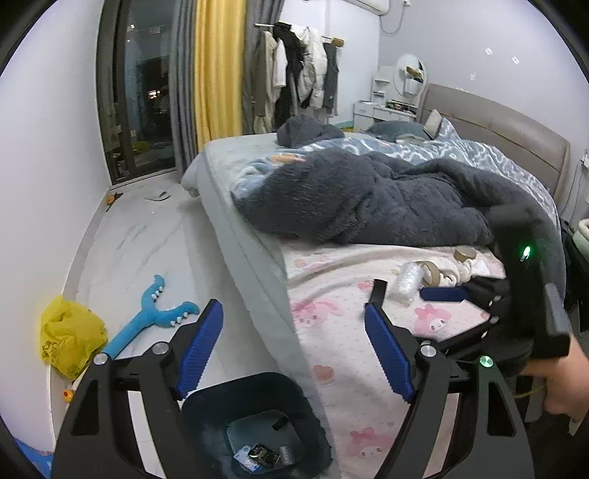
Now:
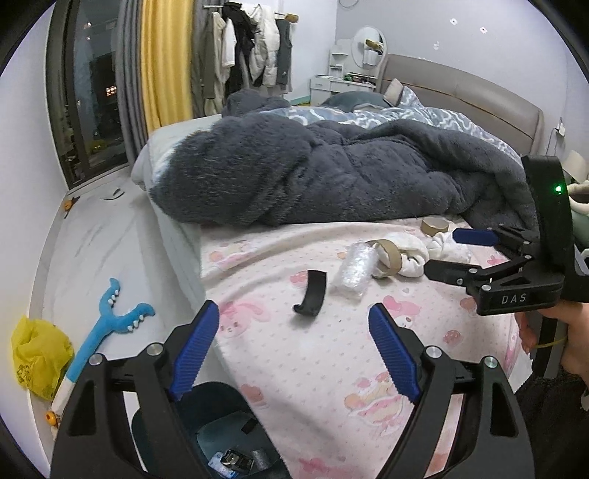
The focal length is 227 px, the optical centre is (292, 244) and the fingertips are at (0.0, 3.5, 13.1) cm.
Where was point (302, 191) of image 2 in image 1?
[368, 218]
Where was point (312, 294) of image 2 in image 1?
[374, 298]
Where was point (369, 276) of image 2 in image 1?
[417, 287]
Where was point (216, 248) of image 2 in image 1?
[299, 256]
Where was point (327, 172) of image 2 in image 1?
[386, 204]
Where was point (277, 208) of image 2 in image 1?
[349, 230]
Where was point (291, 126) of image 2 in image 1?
[362, 164]
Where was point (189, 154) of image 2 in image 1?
[287, 178]
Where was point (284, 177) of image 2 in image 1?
[356, 206]
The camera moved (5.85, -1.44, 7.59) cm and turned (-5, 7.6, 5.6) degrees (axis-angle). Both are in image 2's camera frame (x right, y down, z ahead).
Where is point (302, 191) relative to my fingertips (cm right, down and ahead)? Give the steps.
Match in image 1: (368, 218)
Lens distortion: too large to triangulate
Estimated depth ≈ 29.3 cm
Right of the camera ≈ 1.2 cm
Down from the camera ≈ -7.0 cm
Offset = (right, down, depth) - fingertips = (1.2, -7.0, 29.3) - (0.0, 3.5, 13.1) = (1.2, -10.5, 16.2) cm
Would the fingertips close on that exact spot? no
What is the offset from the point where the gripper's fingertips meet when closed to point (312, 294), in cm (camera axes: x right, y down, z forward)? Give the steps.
Match in image 1: (374, 298)
Lens distortion: too large to triangulate
Estimated depth ≈ 23.1 cm
Right of the camera = (x - centre x) · depth / focal length = (312 - 292) · 23.1 / 227 = 2.0 cm
Down from the camera = (y - centre y) · depth / focal length = (294 - 244) · 23.1 / 227 = 5.1 cm
Offset = (right, down, depth) - fingertips = (2.0, 5.1, 23.1) - (0.0, 3.5, 13.1) = (2.0, 1.6, 10.0) cm
Would the fingertips close on that exact spot? no
